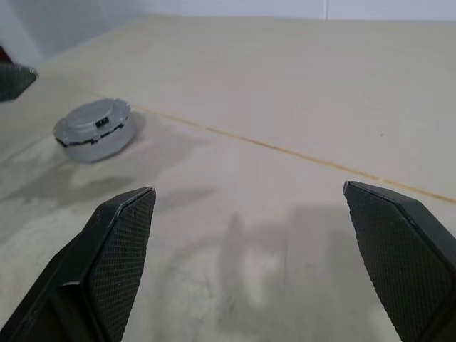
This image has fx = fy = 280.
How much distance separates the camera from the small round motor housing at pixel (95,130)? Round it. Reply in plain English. The camera sees the small round motor housing at pixel (95,130) at a depth of 31cm.
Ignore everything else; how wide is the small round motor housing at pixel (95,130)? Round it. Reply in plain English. The true width of the small round motor housing at pixel (95,130) is 8cm.
